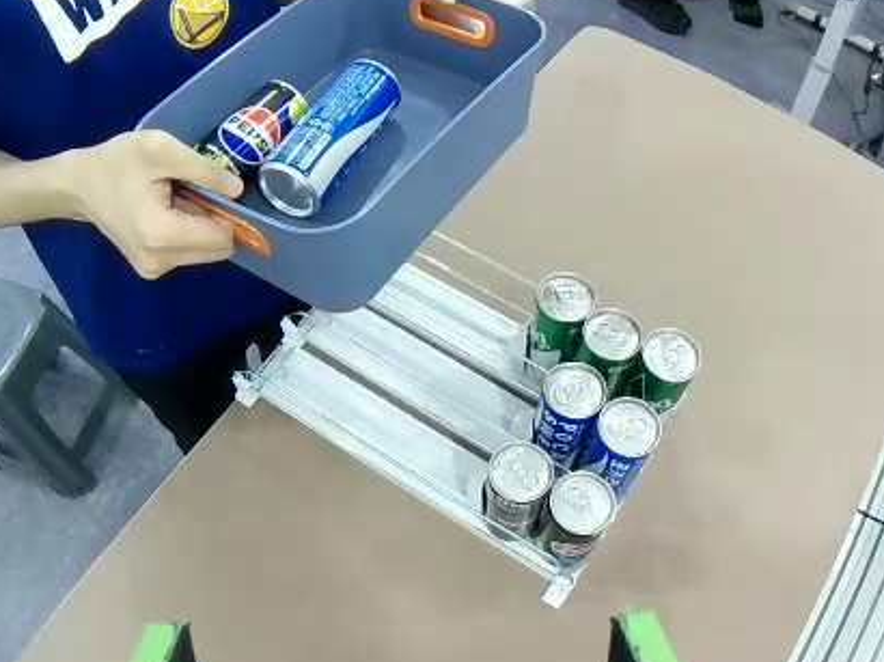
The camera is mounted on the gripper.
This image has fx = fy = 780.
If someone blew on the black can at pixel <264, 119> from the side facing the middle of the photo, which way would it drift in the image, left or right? left
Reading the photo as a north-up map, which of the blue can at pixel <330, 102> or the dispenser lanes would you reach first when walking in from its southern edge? the dispenser lanes
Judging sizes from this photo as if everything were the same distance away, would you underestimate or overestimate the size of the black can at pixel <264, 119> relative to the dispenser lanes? overestimate
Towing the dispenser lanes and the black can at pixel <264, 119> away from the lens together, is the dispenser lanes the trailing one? no
